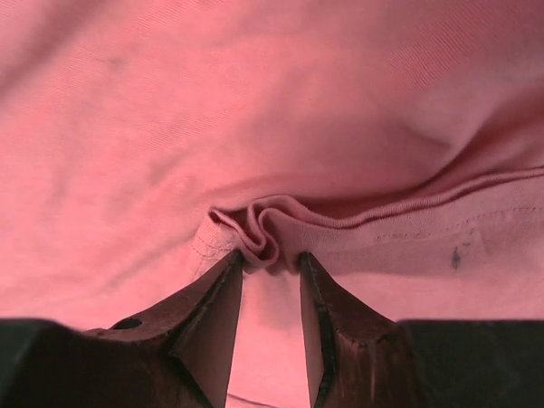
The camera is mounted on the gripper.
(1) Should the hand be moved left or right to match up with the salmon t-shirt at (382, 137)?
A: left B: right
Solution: B
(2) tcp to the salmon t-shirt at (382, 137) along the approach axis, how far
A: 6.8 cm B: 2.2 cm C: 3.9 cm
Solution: B
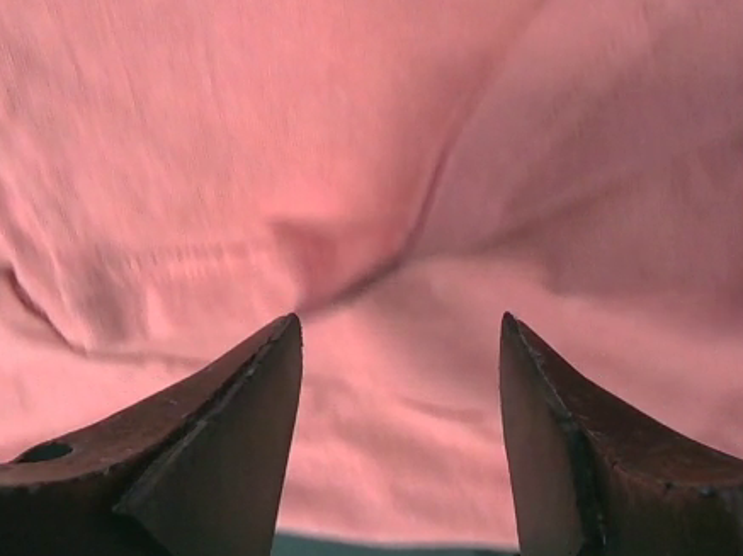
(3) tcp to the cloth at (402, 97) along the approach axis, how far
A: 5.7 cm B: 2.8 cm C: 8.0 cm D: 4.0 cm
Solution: D
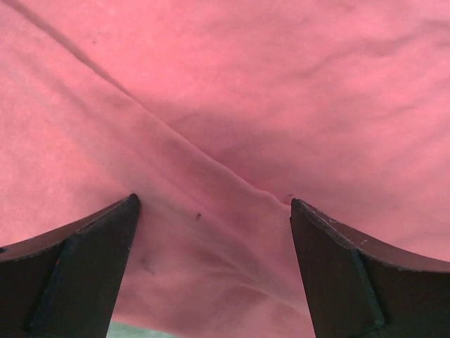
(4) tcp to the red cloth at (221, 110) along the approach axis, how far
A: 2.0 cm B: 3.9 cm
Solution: B
